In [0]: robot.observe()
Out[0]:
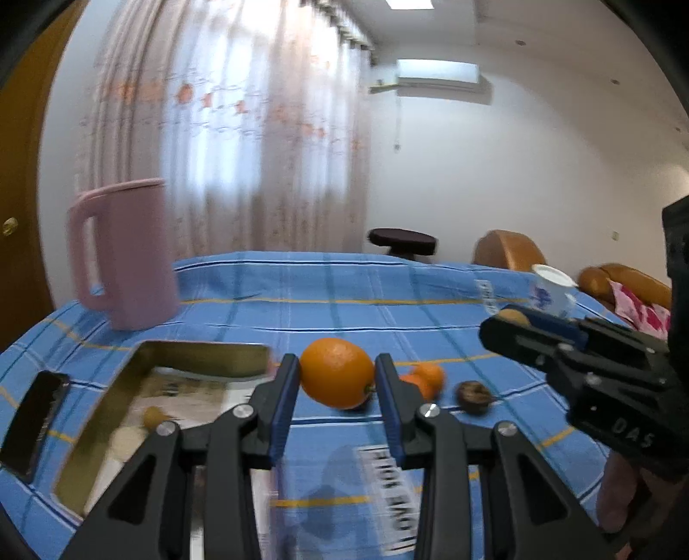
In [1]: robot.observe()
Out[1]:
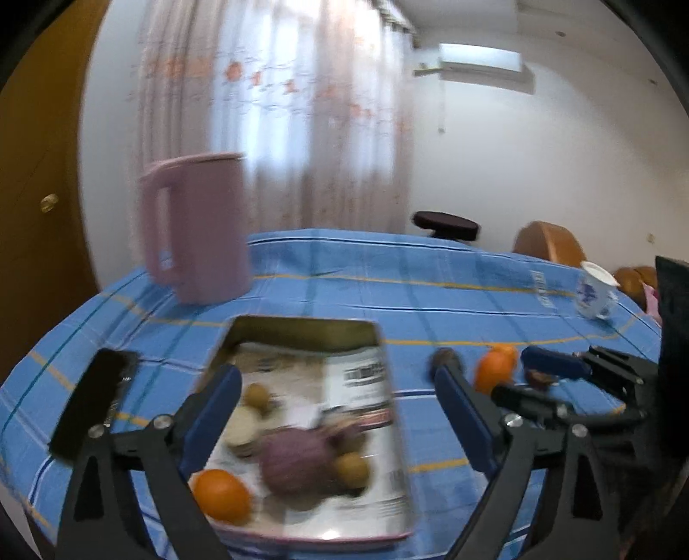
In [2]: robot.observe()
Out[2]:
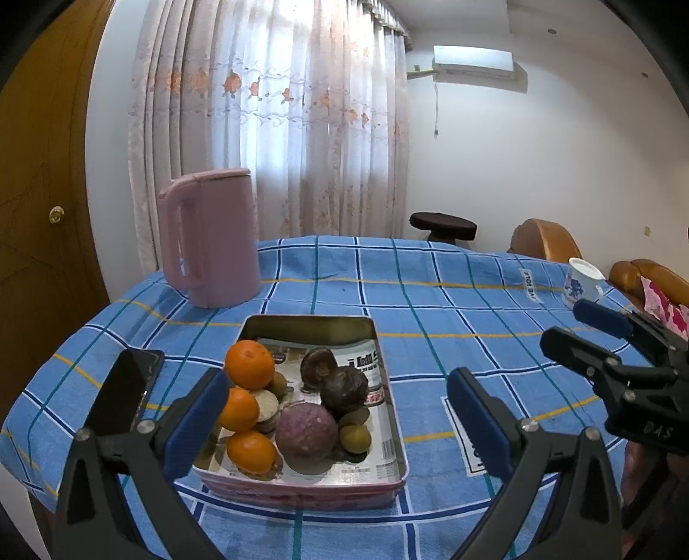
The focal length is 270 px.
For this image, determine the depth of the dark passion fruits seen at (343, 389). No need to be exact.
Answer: ~191 mm
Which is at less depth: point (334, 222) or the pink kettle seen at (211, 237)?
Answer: the pink kettle seen at (211, 237)
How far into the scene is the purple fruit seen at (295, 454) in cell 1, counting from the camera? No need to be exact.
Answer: ~126 mm
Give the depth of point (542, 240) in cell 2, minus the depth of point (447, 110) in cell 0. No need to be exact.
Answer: -796 mm
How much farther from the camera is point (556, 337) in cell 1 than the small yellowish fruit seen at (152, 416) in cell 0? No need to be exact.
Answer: 146 mm
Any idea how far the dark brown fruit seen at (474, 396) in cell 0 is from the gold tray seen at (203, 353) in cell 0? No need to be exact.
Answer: ~270 mm
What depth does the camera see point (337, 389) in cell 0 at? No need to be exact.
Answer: ~114 mm
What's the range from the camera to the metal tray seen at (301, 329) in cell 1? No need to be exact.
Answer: ~262 mm
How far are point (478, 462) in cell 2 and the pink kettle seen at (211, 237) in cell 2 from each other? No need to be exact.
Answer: ~426 mm
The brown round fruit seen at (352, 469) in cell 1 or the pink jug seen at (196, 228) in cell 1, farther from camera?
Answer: the pink jug
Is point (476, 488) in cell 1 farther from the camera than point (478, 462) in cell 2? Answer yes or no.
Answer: no
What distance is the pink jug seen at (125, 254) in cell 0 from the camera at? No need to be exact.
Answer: ~271 mm
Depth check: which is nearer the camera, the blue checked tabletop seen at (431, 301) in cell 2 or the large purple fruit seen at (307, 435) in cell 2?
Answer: the large purple fruit
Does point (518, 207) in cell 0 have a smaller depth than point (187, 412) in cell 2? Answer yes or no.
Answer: no
